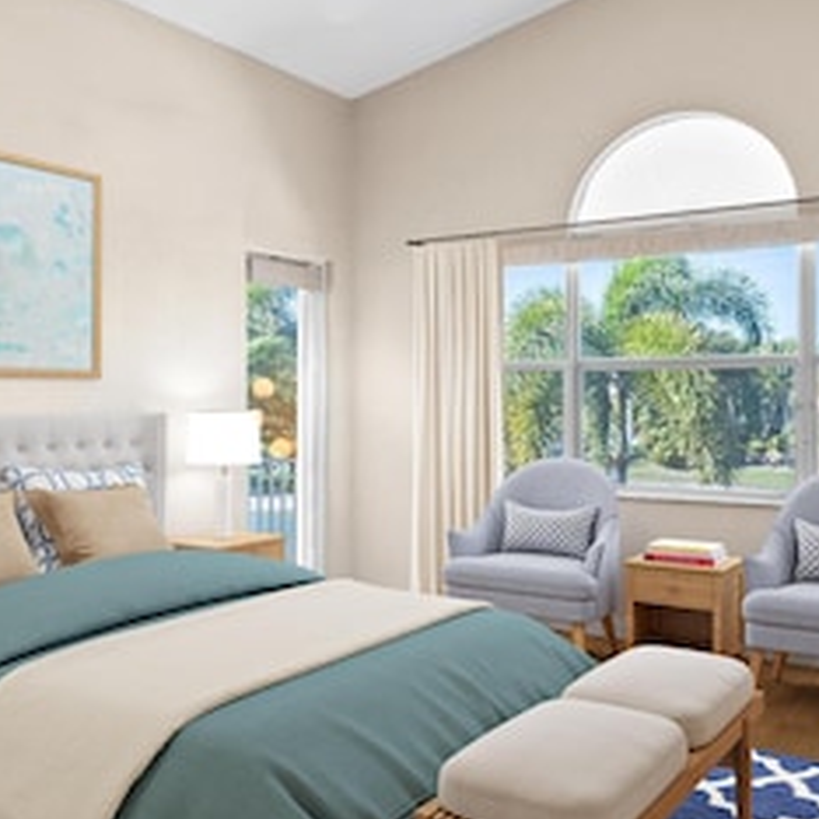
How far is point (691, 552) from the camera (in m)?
4.863
